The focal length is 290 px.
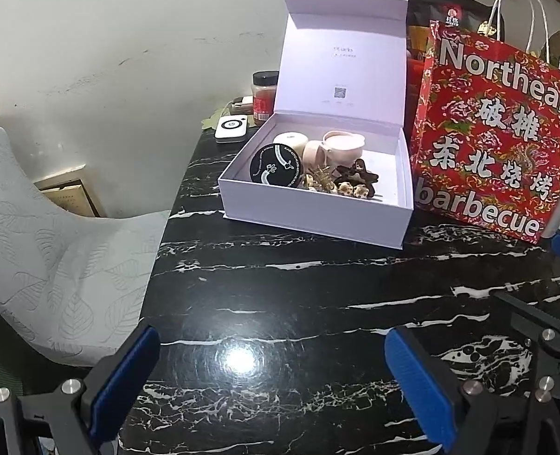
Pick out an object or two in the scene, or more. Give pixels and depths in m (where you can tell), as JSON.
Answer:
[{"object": "pink teapot", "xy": [340, 145], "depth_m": 0.366}, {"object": "cream jar", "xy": [289, 140]}, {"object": "black marble table", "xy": [282, 317], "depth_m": 0.257}, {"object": "white lidded box", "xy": [319, 219], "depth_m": 0.318}, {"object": "round black tin", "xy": [276, 164], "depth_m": 0.351}, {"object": "grey chair", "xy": [18, 242]}]

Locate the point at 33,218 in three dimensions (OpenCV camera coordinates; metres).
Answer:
(-0.689, -0.038, 0.575)

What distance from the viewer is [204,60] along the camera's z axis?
57.8cm

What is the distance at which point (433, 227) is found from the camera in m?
0.333

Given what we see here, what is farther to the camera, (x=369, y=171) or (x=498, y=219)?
(x=369, y=171)

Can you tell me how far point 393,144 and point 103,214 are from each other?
91.8 cm

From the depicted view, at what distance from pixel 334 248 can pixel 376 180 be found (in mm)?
119

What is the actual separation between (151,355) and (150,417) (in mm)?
155

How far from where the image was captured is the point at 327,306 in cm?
26.3

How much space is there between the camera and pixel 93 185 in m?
0.781

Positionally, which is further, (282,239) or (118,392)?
(282,239)

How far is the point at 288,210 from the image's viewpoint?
32.3 cm

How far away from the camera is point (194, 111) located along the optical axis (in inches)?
26.21

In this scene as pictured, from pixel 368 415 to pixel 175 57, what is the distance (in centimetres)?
74.8

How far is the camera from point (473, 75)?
235 mm

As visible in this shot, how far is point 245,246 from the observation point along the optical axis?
1.067ft

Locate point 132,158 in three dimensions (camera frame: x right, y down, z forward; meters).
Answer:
(-0.425, -0.206, 0.736)

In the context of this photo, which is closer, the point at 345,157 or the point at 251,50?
the point at 345,157
